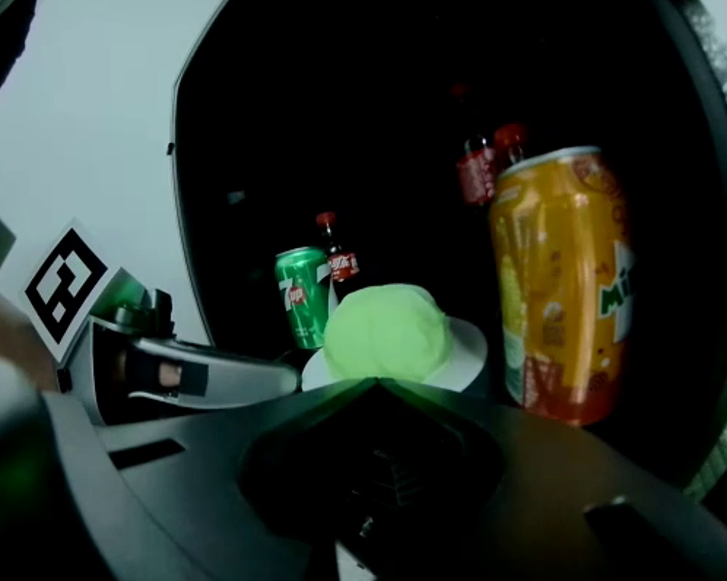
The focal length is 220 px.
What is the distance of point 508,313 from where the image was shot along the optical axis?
0.087 meters

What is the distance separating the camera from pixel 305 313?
9.16 inches

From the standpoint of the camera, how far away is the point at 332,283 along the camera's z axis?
0.835 ft

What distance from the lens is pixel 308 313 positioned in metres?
0.233

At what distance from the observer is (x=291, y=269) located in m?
0.230

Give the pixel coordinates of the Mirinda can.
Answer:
(561, 283)
